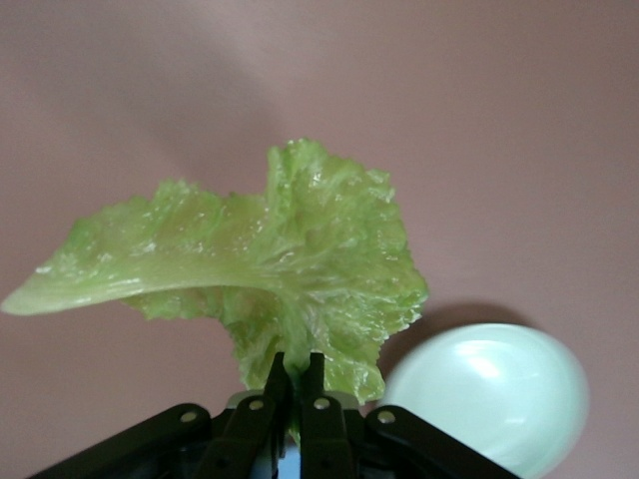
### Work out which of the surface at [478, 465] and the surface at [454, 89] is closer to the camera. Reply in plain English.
It's the surface at [478, 465].

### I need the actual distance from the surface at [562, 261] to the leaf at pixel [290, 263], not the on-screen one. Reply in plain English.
My estimate is 34.5 centimeters.

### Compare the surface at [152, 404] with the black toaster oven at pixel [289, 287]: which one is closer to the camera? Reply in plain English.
I can't spot any black toaster oven.

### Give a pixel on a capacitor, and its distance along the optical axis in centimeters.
This image doesn't seem to have a capacitor in it.

